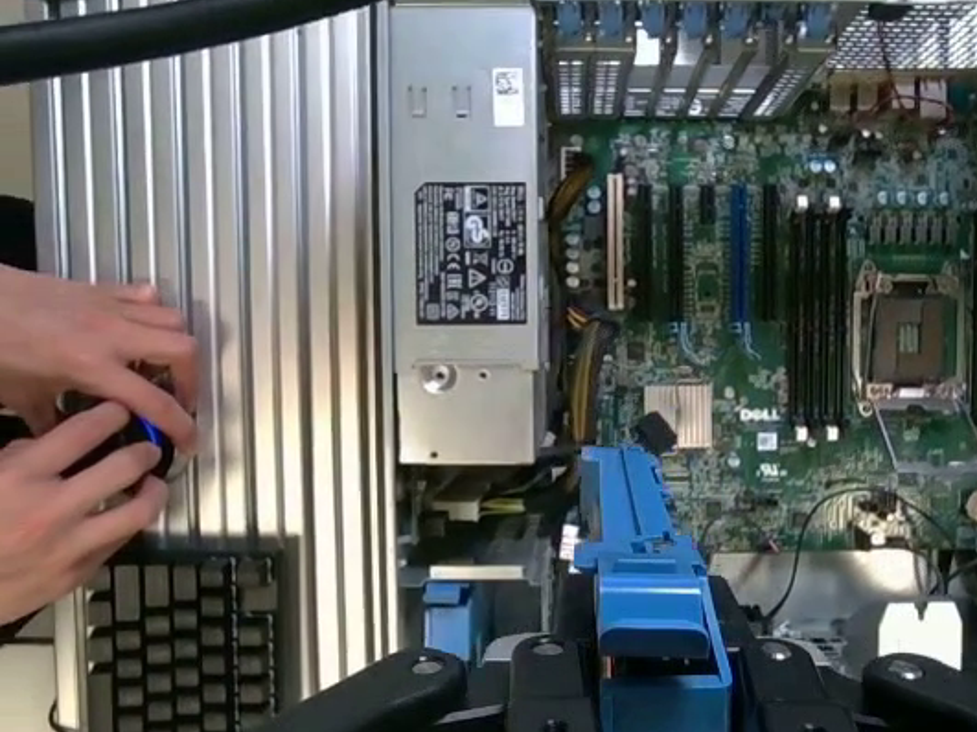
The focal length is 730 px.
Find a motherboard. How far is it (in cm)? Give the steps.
Location: (816, 282)
Edge pixels: (796, 115), (808, 547)
Size in pixels = sqrt((808 - 796)**2 + (547 - 115)**2) = 432 px
True size ~ 29.0 cm
Distance from the camera = focal length * true size / size in pixels = 730 * 29.0 / 432 = 49.0 cm
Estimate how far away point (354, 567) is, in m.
0.502
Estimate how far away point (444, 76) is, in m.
0.323
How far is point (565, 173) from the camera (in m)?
0.452
